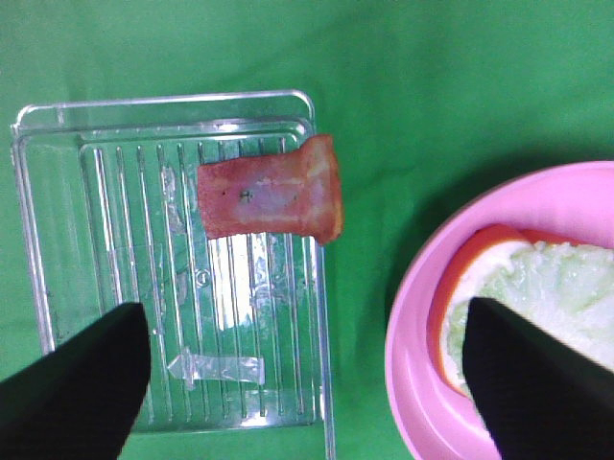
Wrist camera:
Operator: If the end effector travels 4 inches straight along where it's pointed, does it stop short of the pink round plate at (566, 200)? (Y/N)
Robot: Y
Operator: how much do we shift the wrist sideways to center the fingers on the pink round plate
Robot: Should be 5.5 inches to the right.
